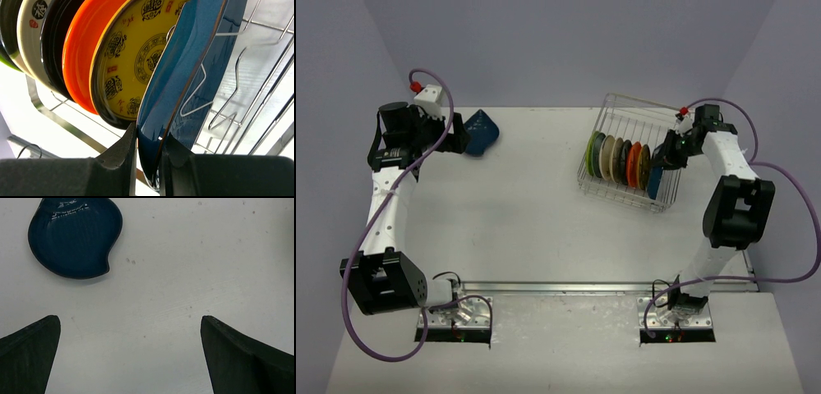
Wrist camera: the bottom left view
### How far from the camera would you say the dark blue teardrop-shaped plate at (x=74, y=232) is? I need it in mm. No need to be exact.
419

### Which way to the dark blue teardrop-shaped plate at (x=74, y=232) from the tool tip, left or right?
left

